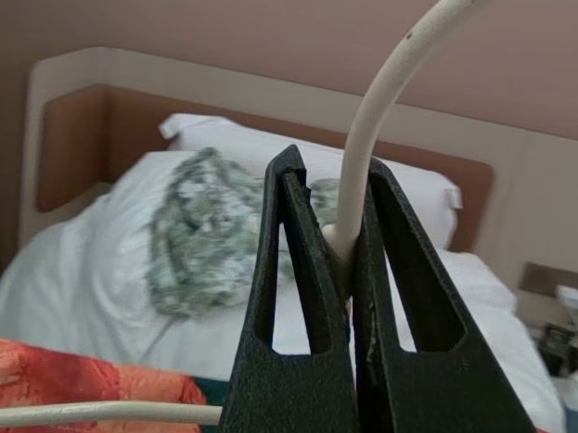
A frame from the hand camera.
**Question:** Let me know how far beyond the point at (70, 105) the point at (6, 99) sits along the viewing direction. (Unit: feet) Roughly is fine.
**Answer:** approximately 1 ft

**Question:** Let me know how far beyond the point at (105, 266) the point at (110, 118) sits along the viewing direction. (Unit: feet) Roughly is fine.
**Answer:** approximately 2 ft

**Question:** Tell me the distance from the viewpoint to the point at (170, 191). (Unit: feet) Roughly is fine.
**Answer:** approximately 4 ft

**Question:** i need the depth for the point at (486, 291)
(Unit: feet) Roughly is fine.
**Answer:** approximately 4 ft

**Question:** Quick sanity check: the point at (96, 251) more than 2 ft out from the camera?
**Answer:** yes

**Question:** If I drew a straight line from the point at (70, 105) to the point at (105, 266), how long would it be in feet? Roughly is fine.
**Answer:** approximately 2 ft

